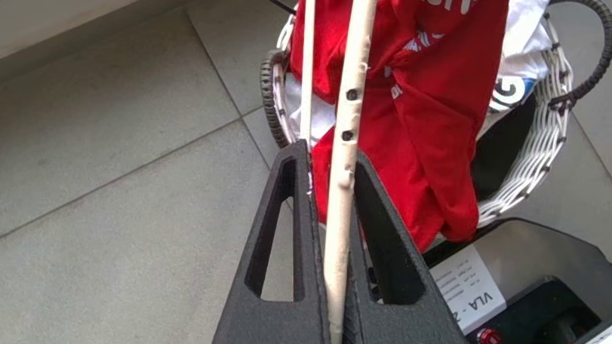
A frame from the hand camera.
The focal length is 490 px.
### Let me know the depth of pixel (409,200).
53.3 centimetres

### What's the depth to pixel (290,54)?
56.1 centimetres

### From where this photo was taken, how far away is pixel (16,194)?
80.3 centimetres

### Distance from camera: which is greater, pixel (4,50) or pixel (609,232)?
pixel (609,232)

